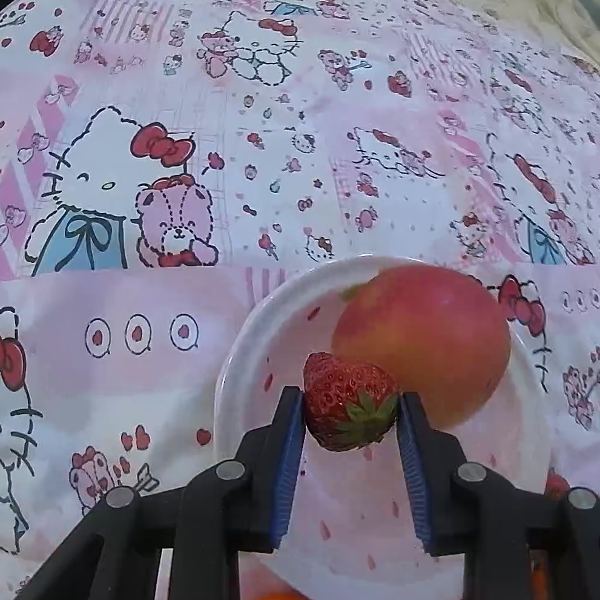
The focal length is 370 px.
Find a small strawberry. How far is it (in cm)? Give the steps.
Location: (352, 398)
Edge pixels: (306, 401), (396, 404)
Size in pixels = sqrt((396 - 306)^2 + (404 - 401)^2) = 90 px
Physical size ≈ 3.0 cm
Depth = focal length * physical size / size in pixels = 370 * 3.0 / 90 = 12.3 cm
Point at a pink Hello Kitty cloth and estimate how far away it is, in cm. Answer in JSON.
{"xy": [183, 124], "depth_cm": 20.8}
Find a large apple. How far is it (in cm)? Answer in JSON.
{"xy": [425, 324], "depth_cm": 14.8}
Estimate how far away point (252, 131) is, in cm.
22.6
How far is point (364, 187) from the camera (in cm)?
23.8
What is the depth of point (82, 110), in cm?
17.6
